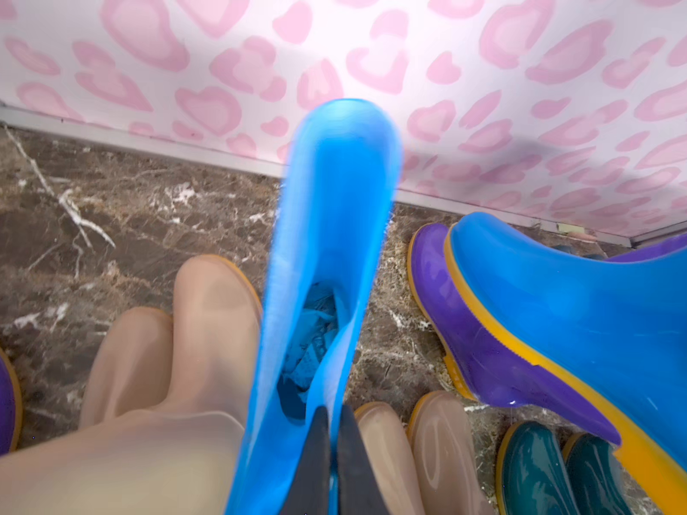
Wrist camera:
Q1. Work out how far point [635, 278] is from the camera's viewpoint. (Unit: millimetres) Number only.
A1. 176

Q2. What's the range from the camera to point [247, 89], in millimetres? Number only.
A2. 316

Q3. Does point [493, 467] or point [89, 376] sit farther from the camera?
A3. point [493, 467]

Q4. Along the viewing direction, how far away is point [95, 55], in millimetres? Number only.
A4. 275

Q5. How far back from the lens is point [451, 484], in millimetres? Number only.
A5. 318

